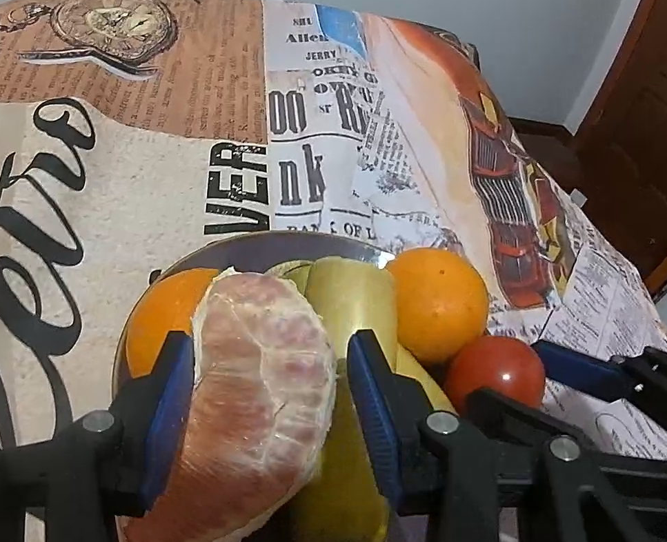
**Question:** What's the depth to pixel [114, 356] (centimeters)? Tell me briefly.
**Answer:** The camera is separated from pixel [114, 356] by 15.8 cm.

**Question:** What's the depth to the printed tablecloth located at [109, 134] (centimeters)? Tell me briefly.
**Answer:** The camera is separated from the printed tablecloth located at [109, 134] by 25.6 cm.

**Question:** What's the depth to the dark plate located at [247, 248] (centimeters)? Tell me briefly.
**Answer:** The camera is separated from the dark plate located at [247, 248] by 22.5 cm.

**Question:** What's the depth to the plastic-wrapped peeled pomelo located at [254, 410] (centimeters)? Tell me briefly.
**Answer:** The camera is separated from the plastic-wrapped peeled pomelo located at [254, 410] by 11.6 cm.

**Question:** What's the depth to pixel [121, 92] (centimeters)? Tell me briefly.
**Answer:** The camera is separated from pixel [121, 92] by 28.1 cm.

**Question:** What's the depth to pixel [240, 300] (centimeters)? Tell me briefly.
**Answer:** The camera is separated from pixel [240, 300] by 12.7 cm.

